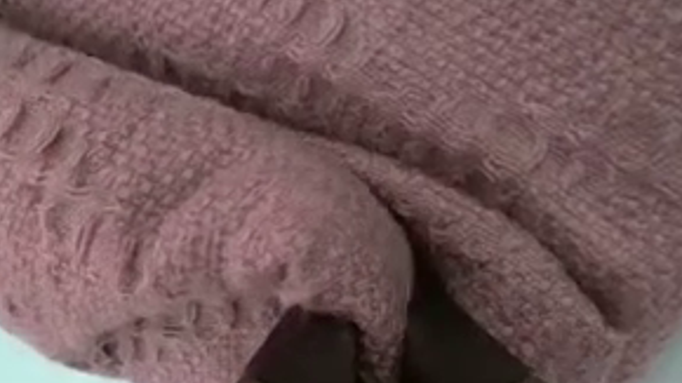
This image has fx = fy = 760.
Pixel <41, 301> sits 12 centimetres from the camera.
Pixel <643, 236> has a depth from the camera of 10 centimetres.
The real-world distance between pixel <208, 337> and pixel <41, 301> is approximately 3 centimetres.
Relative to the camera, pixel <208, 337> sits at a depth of 11 centimetres.
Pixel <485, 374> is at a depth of 8 centimetres.
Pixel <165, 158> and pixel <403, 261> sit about 4 centimetres from each other.
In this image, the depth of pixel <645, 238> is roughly 10 centimetres.
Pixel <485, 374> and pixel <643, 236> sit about 4 centimetres from each other.
